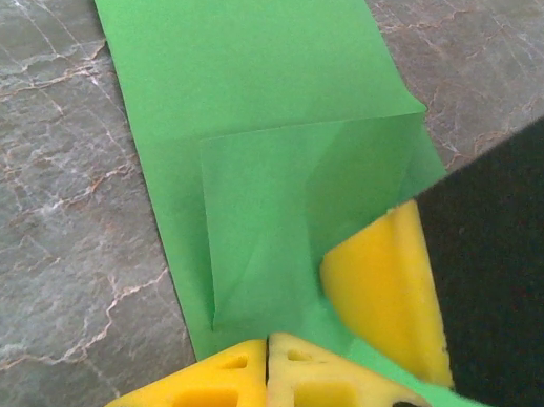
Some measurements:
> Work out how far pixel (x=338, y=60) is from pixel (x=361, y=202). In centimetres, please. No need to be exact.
6 cm.
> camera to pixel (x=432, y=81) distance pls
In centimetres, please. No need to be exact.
16 cm.
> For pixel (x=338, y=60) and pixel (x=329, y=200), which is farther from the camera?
Pixel (x=338, y=60).
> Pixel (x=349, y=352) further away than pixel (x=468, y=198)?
Yes.
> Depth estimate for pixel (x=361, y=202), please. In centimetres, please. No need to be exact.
12 cm.
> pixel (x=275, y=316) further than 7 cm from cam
Yes.
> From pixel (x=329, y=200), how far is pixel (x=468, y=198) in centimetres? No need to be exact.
5 cm.
